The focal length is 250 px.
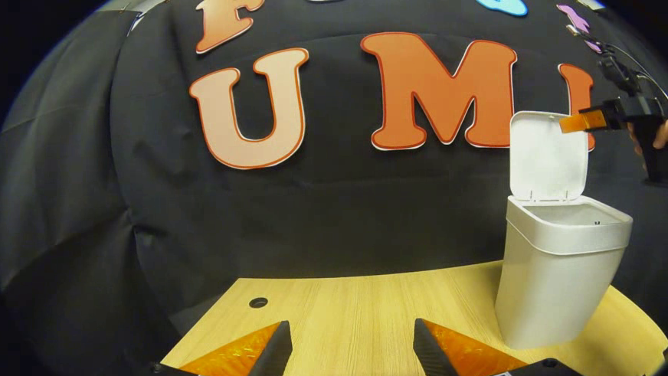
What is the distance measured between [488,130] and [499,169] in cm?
11.1

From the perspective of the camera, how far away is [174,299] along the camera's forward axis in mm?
538

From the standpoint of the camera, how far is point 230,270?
653mm

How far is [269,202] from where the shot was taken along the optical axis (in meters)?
0.58

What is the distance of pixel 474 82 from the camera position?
43.9cm

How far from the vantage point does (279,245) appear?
2.012ft

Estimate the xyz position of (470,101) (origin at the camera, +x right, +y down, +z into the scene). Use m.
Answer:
(0.293, -0.230, 0.454)

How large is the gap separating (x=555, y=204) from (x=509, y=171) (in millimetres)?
166

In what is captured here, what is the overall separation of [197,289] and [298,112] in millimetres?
634

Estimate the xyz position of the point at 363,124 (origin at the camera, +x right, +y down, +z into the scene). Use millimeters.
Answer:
(60, -153, 500)

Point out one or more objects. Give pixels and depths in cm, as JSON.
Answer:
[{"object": "light wooden desk", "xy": [351, 337], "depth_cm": 40.9}]

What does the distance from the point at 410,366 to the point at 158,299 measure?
2.218 ft

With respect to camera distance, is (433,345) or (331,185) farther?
(331,185)

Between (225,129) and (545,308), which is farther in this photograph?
(225,129)

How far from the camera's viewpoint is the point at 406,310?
465 mm

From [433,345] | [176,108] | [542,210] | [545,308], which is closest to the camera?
[433,345]

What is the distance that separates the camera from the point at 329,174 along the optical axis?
0.54m

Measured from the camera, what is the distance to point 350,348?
37.8cm
